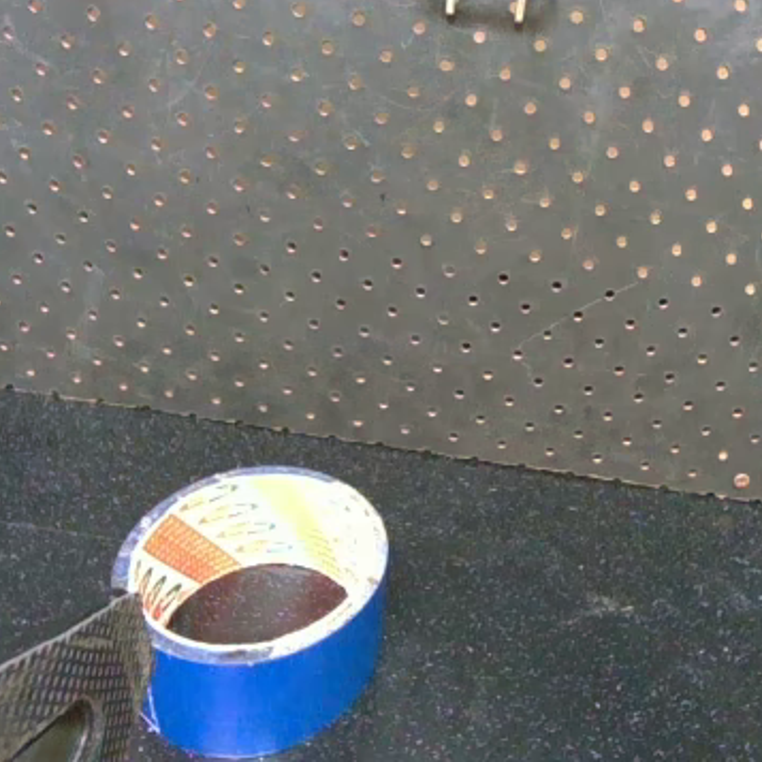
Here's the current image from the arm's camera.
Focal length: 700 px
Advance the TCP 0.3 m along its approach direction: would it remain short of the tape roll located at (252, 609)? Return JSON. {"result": false}
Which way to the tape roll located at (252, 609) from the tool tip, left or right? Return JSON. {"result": "left"}
